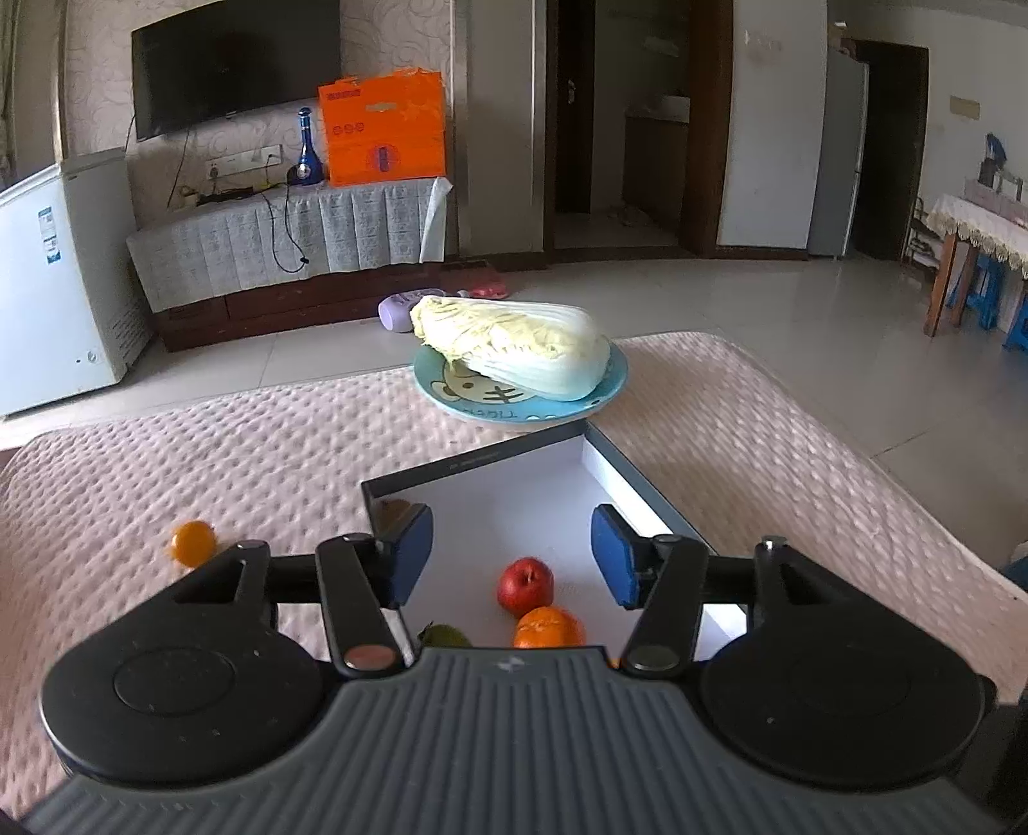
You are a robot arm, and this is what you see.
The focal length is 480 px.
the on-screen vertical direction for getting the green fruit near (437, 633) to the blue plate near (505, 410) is up
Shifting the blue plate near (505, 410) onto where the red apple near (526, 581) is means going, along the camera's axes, 0.014 m right, 0.092 m down and 0.173 m back.
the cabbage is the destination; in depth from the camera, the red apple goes farther
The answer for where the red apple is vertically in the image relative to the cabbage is down.
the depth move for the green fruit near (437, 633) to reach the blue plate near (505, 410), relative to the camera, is farther
